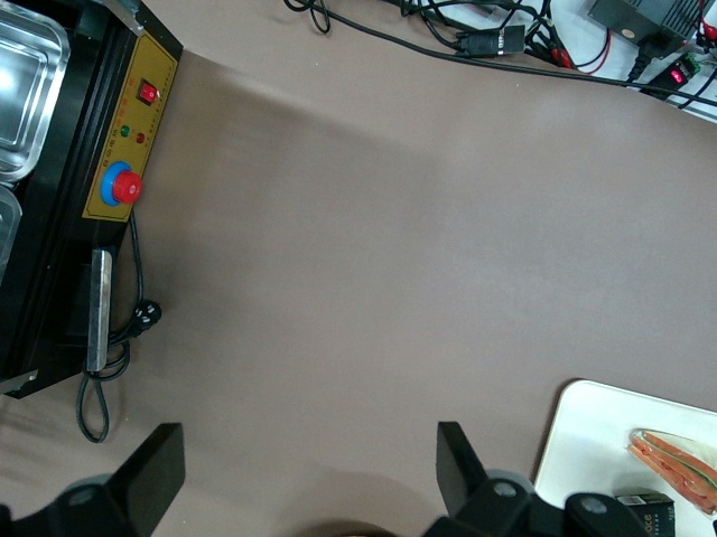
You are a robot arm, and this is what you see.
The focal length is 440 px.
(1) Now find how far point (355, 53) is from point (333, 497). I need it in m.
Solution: 0.599 m
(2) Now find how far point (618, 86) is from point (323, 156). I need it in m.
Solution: 0.401 m
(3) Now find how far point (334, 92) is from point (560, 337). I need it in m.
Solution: 0.446 m
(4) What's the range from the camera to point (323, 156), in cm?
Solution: 56.7 cm
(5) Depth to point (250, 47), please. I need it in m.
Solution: 0.555 m
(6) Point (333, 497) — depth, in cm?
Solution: 60.2 cm
